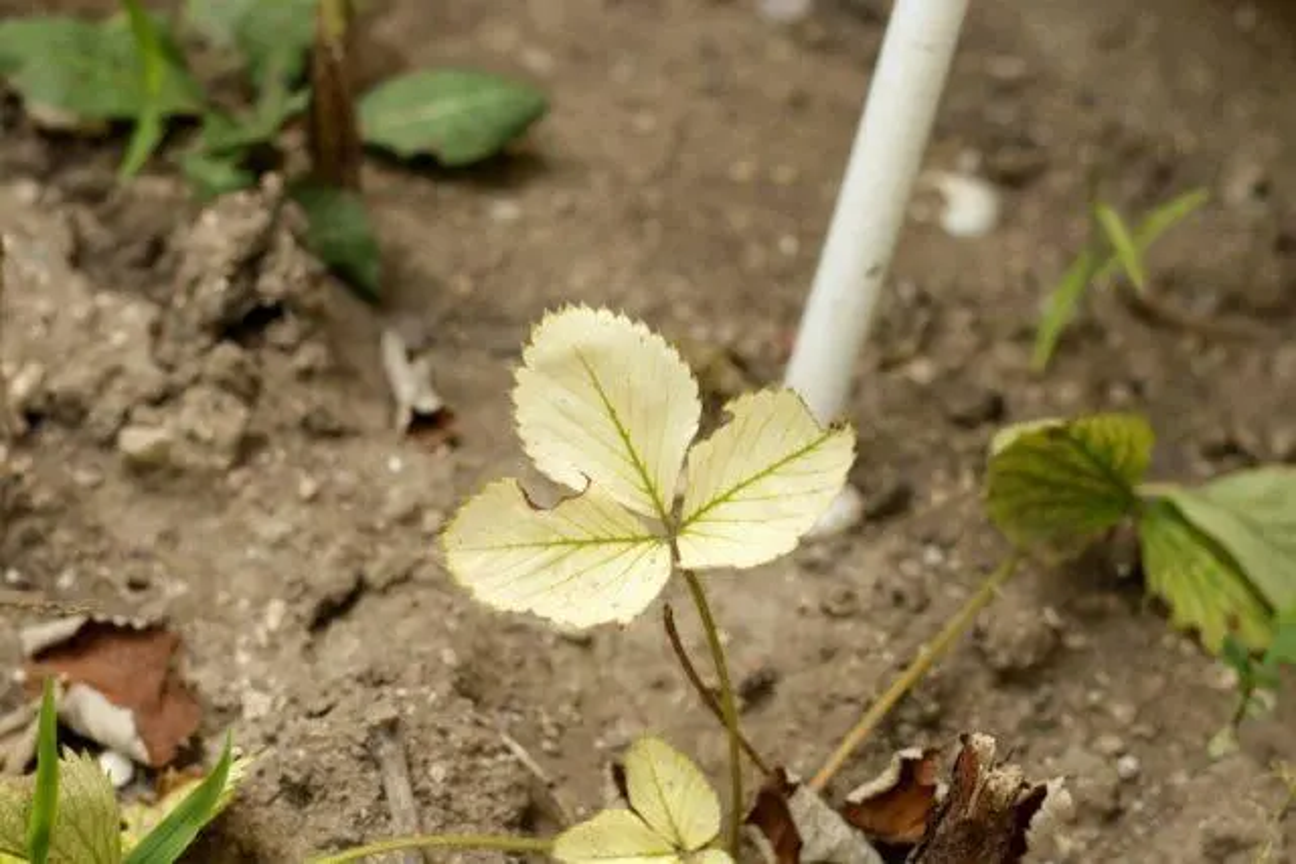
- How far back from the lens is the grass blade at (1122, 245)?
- ~53.8 centimetres
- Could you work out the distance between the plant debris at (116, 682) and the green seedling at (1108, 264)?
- ~23.6 centimetres
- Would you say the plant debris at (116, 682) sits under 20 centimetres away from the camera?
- No
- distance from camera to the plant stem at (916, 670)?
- ~48.6 centimetres
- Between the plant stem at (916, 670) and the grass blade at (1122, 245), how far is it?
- ~11.5 centimetres
